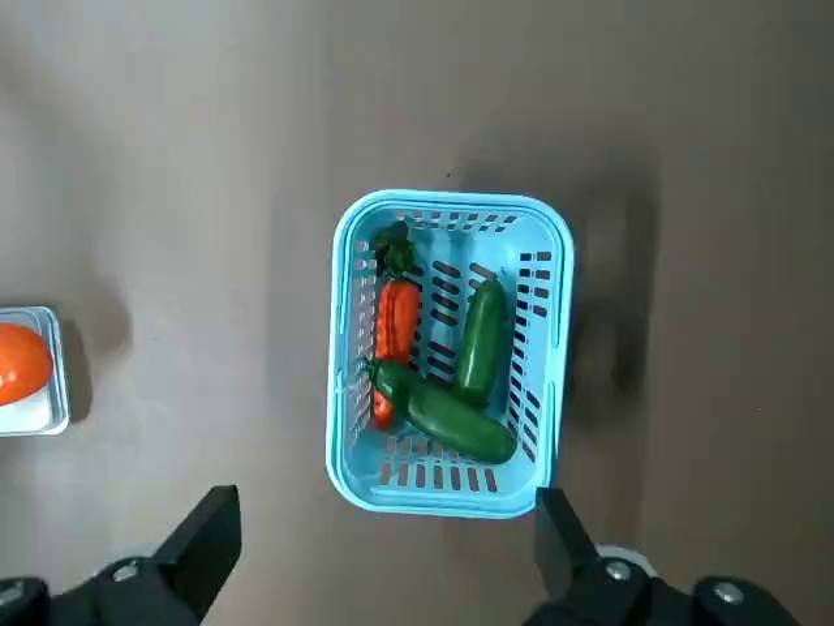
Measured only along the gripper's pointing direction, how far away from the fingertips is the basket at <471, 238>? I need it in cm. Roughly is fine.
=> Approximately 42 cm
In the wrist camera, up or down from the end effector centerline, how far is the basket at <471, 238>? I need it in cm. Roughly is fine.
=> Up 9 cm
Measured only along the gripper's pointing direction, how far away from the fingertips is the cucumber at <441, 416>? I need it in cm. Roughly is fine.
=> Approximately 35 cm
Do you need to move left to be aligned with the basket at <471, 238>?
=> No
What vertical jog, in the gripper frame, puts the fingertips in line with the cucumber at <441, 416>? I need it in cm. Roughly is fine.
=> Down 9 cm
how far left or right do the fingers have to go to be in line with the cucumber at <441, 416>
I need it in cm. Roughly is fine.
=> Right 3 cm
